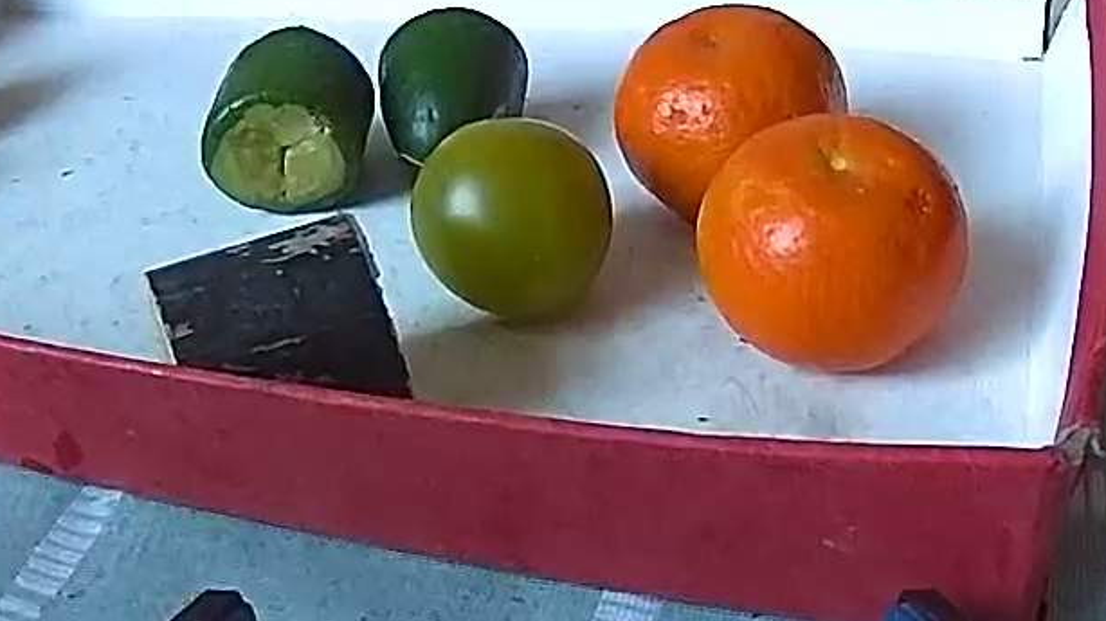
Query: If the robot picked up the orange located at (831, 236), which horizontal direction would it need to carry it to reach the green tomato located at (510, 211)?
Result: Left.
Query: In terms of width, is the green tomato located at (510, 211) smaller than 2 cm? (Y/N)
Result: N.
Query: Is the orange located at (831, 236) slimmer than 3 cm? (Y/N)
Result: N.
